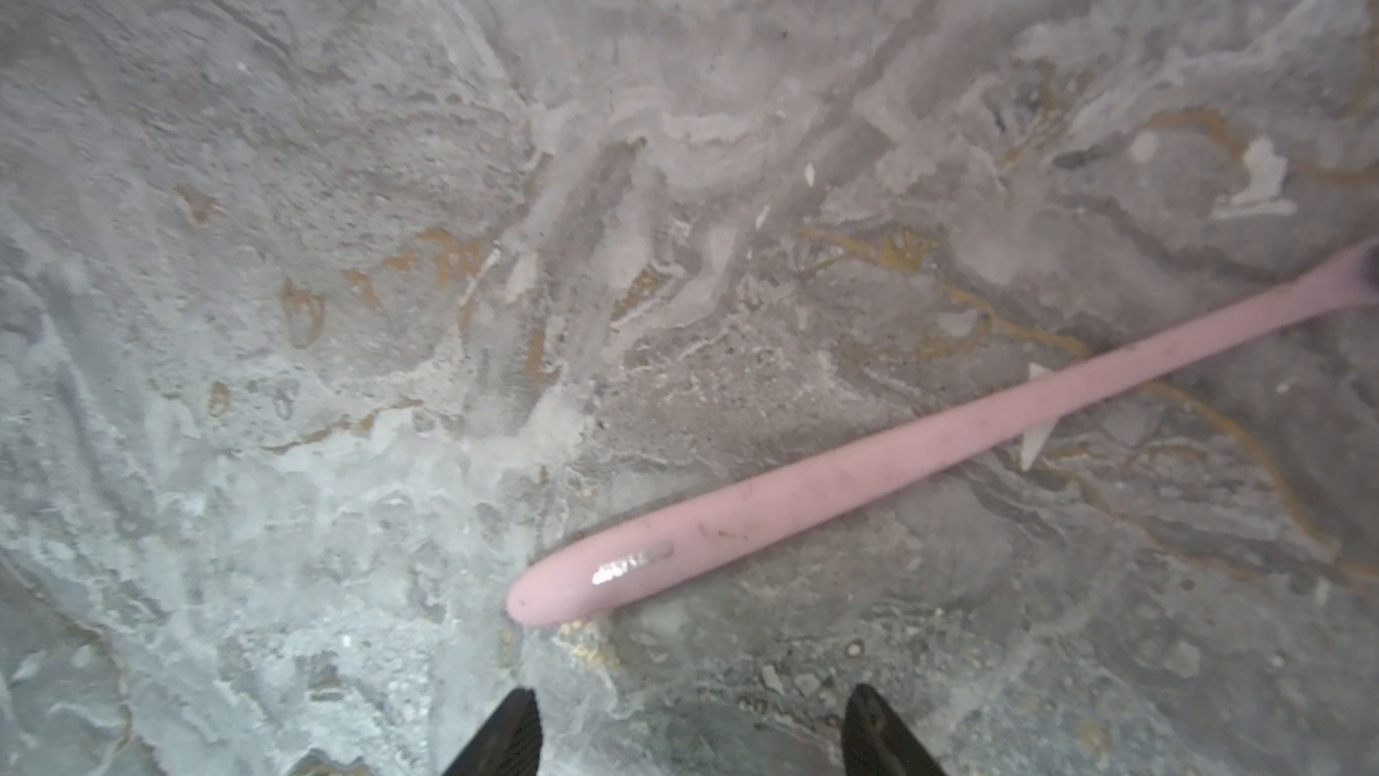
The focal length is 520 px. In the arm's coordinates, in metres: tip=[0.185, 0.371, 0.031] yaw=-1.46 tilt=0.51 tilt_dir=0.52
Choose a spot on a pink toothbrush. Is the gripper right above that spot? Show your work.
Pink toothbrush: at (676, 543)
Where the gripper would land: (717, 672)
Offset right in the picture: about -0.009 m
Offset up in the picture: about 0.026 m
Picture right, in the arm's axes = (cos(yaw), sin(yaw)) = (cos(-1.46), sin(-1.46)) = (0.111, -0.994)
Picture up, in the arm's axes = (-sin(yaw), cos(yaw)) = (0.994, 0.111)
Move = offset right * picture right + offset up * picture up = -0.009 * (0.111, -0.994) + 0.026 * (0.994, 0.111) = (0.025, 0.012) m
Goal = tip + move = (0.185, 0.371) + (0.025, 0.012) = (0.210, 0.383) m
Distance to move = sqrt(0.025^2 + 0.012^2) = 0.028 m
Lined up (within 0.02 m)? 0.028 >= 0.02, so no
